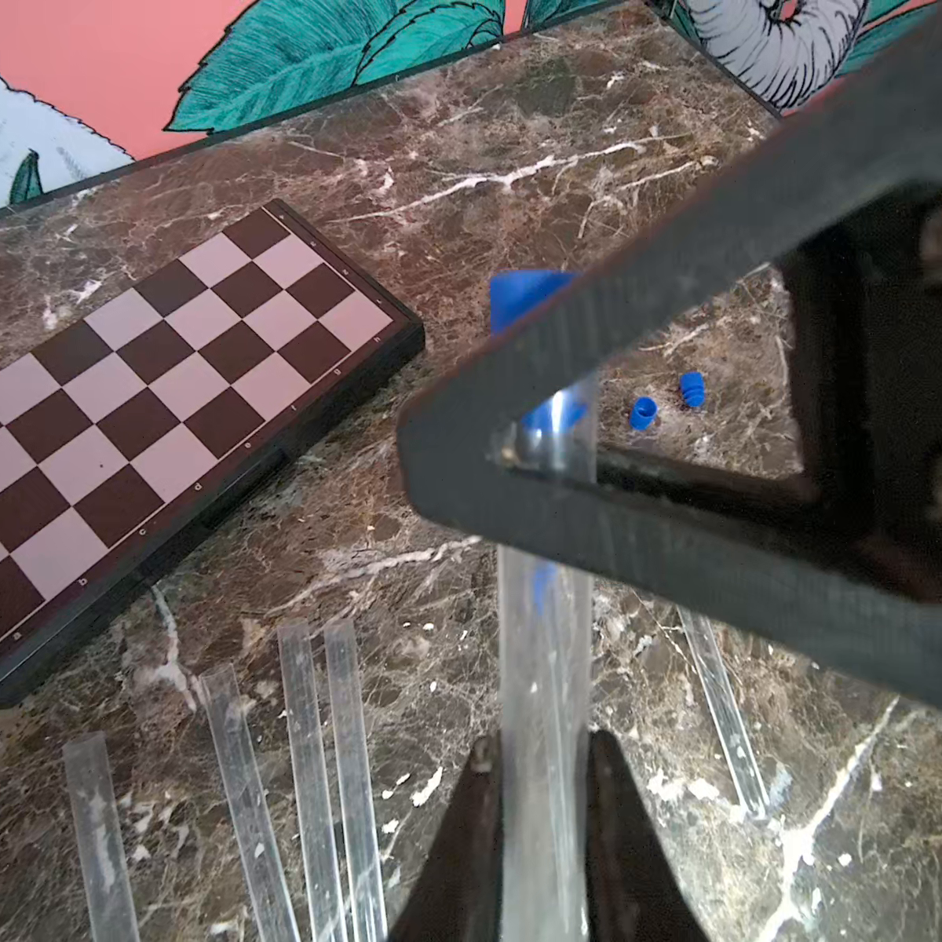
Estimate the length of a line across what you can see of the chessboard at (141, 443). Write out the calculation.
Real size ~ 14.8 cm
Opposite edges: (60, 330), (207, 534)
Size in pixels = sqrt((207 - 60)**2 + (534 - 330)**2) = 251 px
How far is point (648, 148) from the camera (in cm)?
48.1
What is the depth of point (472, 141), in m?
0.458
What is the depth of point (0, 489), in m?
0.270
